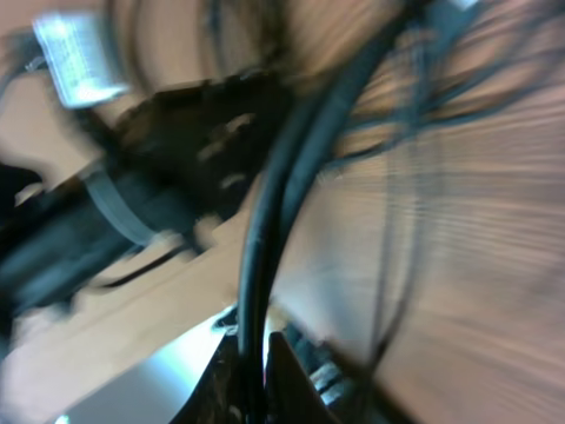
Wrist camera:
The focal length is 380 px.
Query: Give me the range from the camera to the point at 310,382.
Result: roughly 6.8 centimeters
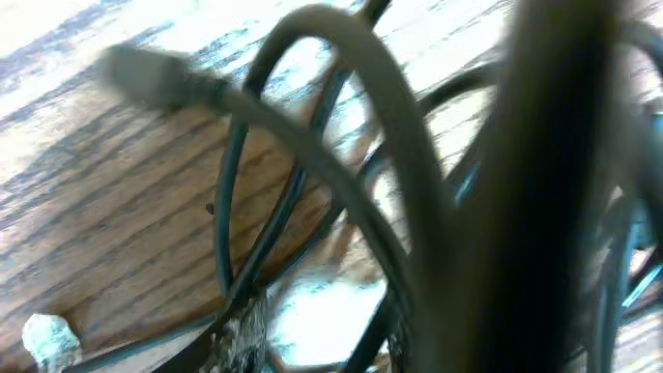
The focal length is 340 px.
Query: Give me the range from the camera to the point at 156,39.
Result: roughly 8.3 centimeters
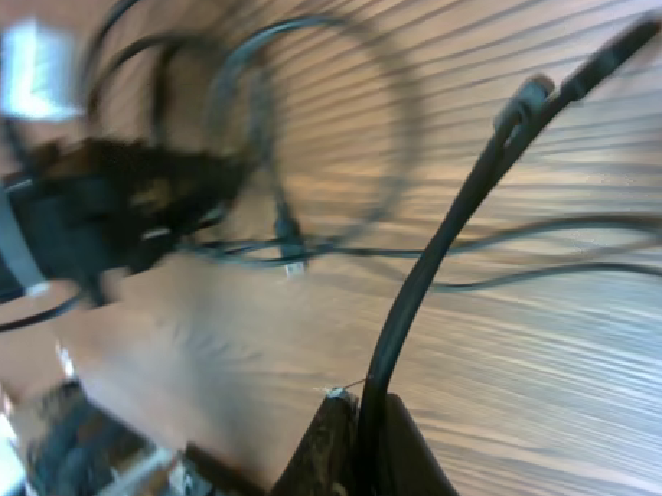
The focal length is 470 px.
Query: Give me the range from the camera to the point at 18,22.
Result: roughly 48.8 centimeters
